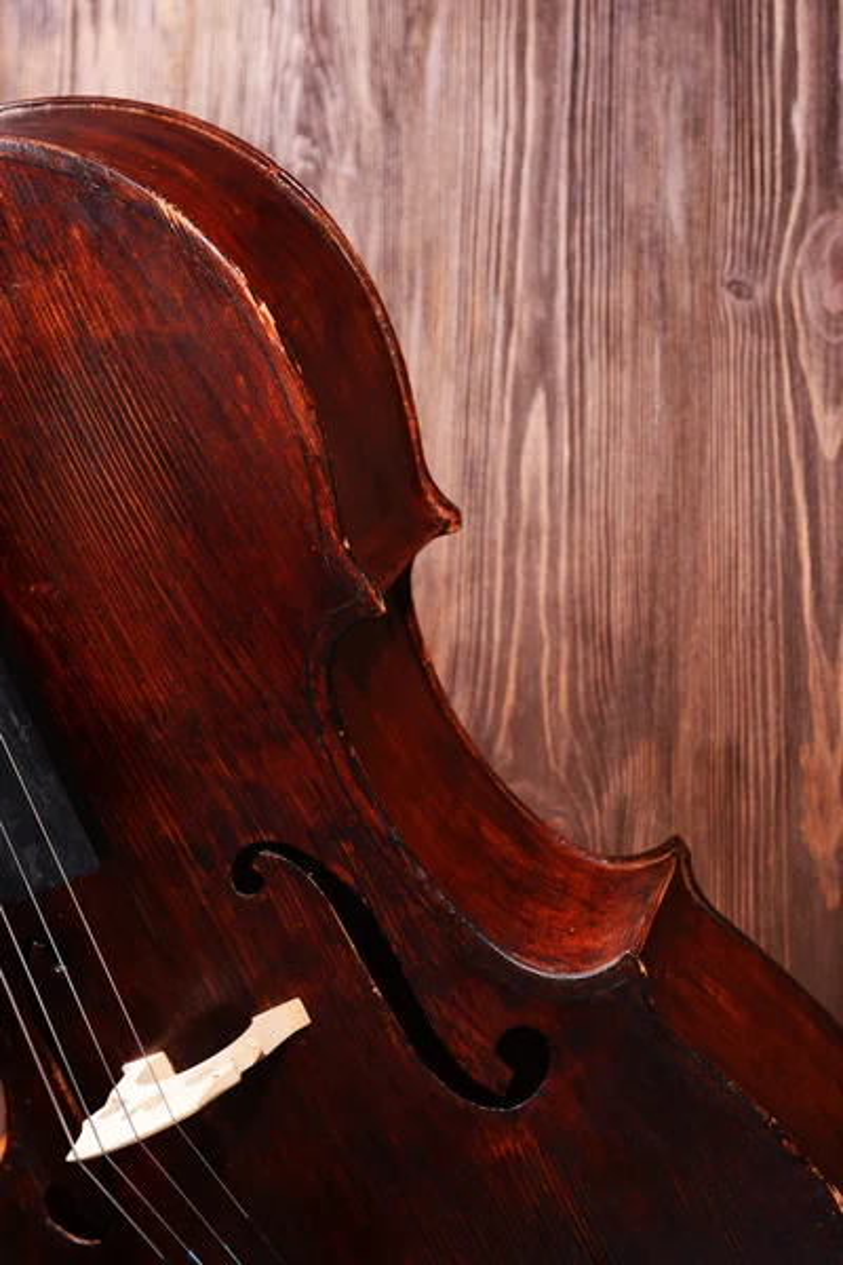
In this image, the depth of the f-hole at pixel <401, 991> is roughly 67.5 centimetres.
The segment joining the white cello bridge at pixel <180, 1088> and the f-hole at pixel <401, 991> has a length of 7.7 centimetres.
The white cello bridge appears at a camera distance of 66.8 centimetres.
The actual distance between the spot at pixel <24, 1044> and the spot at pixel <441, 519> is close to 22.5 centimetres.
The spot at pixel <416, 937> appears at a camera distance of 66.9 centimetres.
From where the picture was taken, the spot at pixel <24, 1044> is about 69.4 centimetres away.
